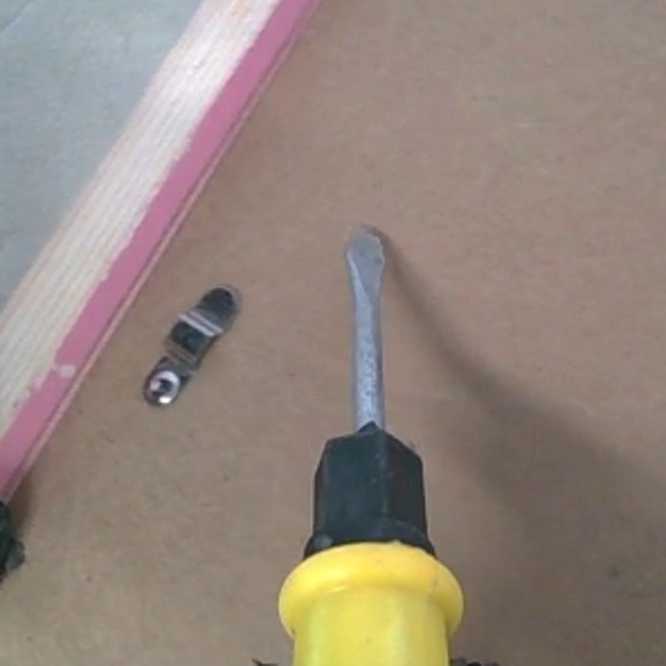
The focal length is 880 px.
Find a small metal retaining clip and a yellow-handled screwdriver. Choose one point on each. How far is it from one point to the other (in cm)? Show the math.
Small metal retaining clip: pixel (192, 345), depth ≈ 14.9 cm
Yellow-handled screwdriver: pixel (363, 554), depth ≈ 8.8 cm
Difference in the image plane ≈ 3.9 cm
Depth difference = 14.9 − 8.8 = 6.1 cm
Total distance = √(difference in the image plane² + depth difference²) = √(3.9² + 6.1²) = 7.2 cm
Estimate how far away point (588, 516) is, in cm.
12.4
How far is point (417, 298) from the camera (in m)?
0.141
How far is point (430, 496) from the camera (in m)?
0.130
